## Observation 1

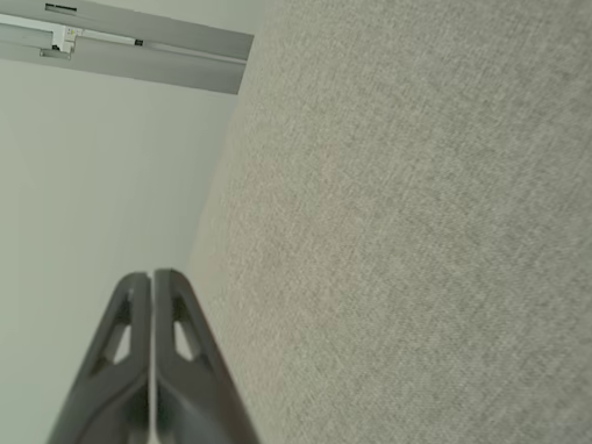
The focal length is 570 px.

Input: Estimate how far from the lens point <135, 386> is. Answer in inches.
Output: 3.0
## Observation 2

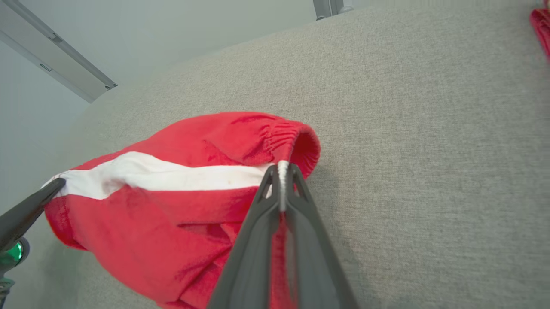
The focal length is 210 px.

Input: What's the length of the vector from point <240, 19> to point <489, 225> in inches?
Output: 27.9
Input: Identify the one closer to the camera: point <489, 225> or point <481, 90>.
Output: point <489, 225>
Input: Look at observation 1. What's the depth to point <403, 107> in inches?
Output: 9.2
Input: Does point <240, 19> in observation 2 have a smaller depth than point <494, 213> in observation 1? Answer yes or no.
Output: no
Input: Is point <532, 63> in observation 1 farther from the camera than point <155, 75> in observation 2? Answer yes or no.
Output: no
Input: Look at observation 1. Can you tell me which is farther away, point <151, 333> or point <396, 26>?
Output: point <396, 26>
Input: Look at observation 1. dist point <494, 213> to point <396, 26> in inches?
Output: 3.7
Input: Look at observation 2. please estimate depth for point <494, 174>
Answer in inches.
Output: 5.0
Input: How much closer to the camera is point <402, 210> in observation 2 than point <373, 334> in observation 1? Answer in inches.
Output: 3.6
